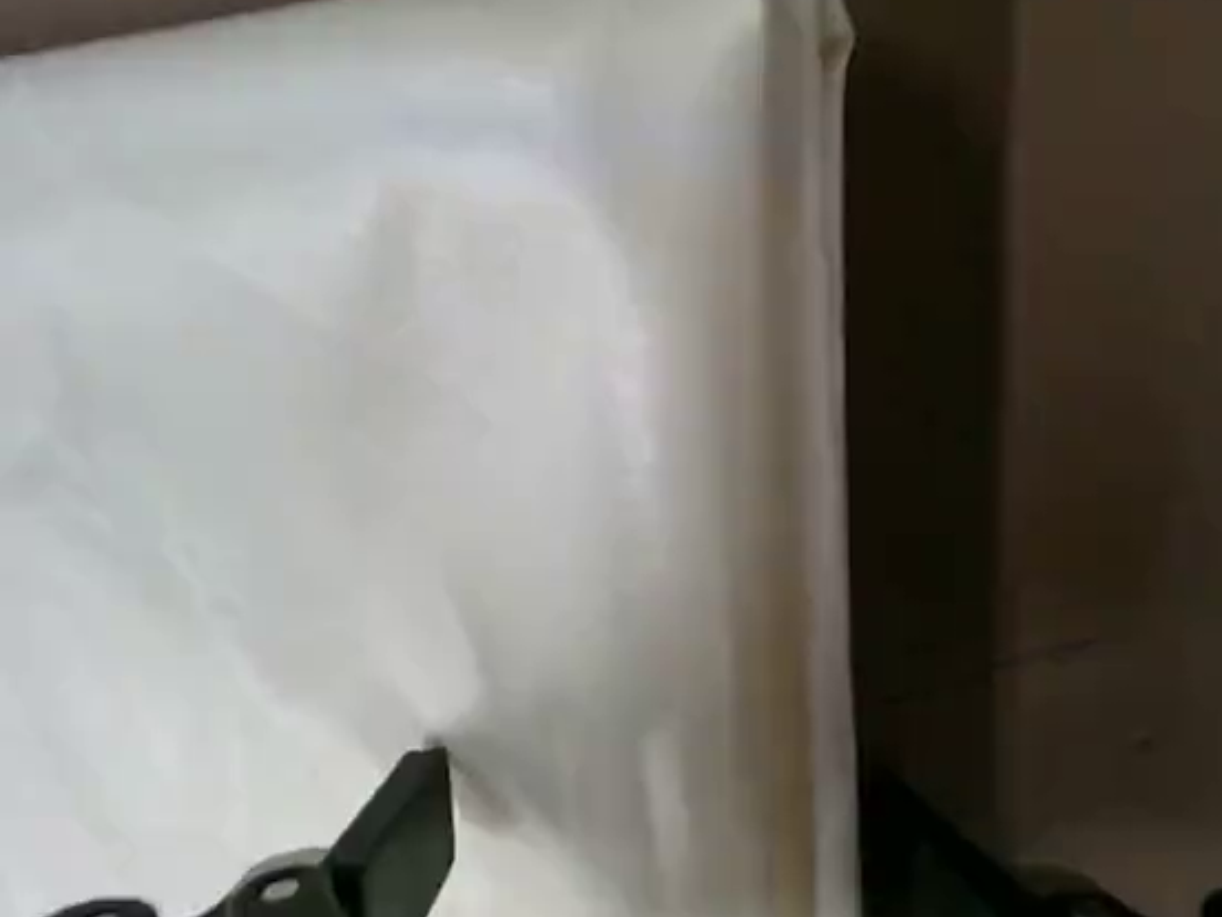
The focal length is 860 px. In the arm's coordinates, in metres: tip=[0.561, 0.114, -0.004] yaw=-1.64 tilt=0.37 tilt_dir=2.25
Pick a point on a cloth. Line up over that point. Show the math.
Cloth: at (421, 302)
Spot straight below the gripper: (664, 767)
Offset right in the picture: about -0.018 m
Offset up in the picture: about 0.088 m
Picture right, in the arm's axes = (cos(yaw), sin(yaw)) = (cos(-1.64), sin(-1.64)) = (-0.069, -0.998)
Picture up, in the arm's axes = (-sin(yaw), cos(yaw)) = (0.998, -0.069)
Move = offset right * picture right + offset up * picture up = -0.018 * (-0.069, -0.998) + 0.088 * (0.998, -0.069) = (0.089, 0.012) m
New position = tip + move = (0.561, 0.114) + (0.089, 0.012) = (0.650, 0.126) m
Distance to move = sqrt(0.089^2 + 0.012^2) = 0.090 m
Lined up before the move (within 0.02 m)? 0.090 >= 0.02, so no
